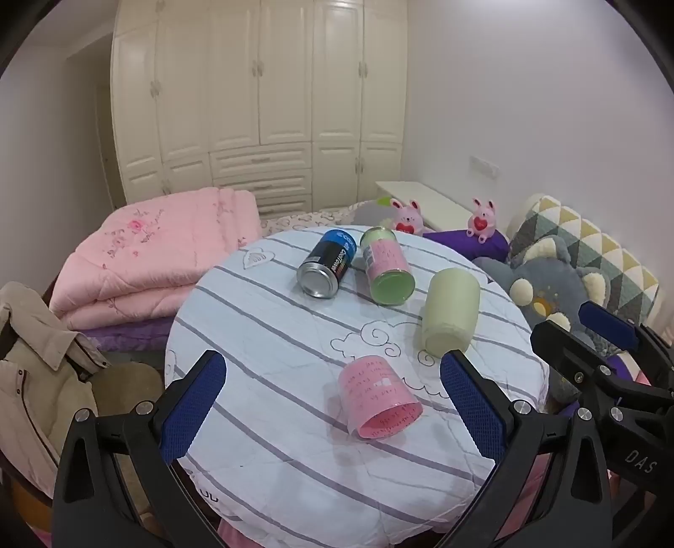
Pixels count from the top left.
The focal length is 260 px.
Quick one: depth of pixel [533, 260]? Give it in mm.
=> About 690mm
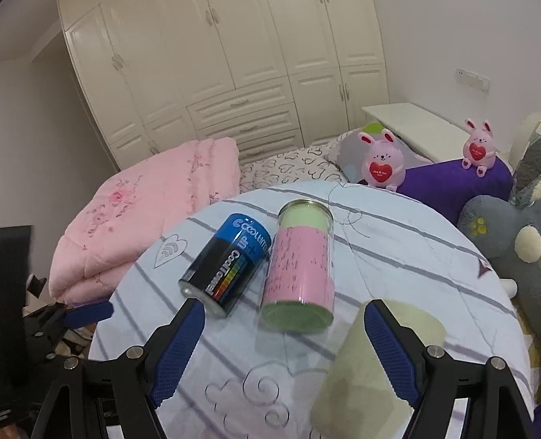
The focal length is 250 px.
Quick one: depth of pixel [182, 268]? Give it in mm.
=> About 333mm
